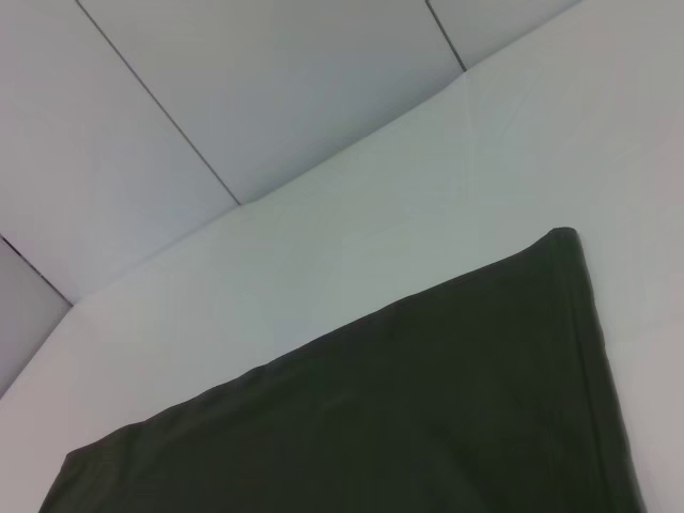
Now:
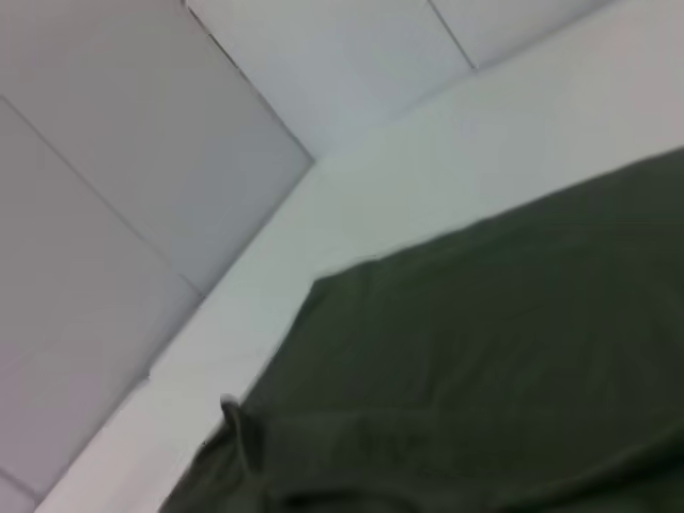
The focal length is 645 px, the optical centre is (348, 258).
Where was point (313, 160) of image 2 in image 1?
[70, 304]
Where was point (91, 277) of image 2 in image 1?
out of view
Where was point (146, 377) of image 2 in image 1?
out of view
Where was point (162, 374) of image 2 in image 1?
out of view
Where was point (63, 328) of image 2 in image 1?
out of view
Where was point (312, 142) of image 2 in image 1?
[69, 284]
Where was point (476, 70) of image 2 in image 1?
[241, 204]
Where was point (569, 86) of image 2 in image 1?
[332, 218]
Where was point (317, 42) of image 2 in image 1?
[67, 177]
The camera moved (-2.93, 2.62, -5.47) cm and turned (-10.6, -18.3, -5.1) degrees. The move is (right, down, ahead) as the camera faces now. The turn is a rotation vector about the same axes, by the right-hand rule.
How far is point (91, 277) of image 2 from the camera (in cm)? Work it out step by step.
Match in image 1: out of view, so can't triangulate
Estimated depth ≈ 94.7 cm
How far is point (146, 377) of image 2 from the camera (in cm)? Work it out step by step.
Match in image 1: out of view, so can't triangulate
Estimated depth ≈ 96.7 cm
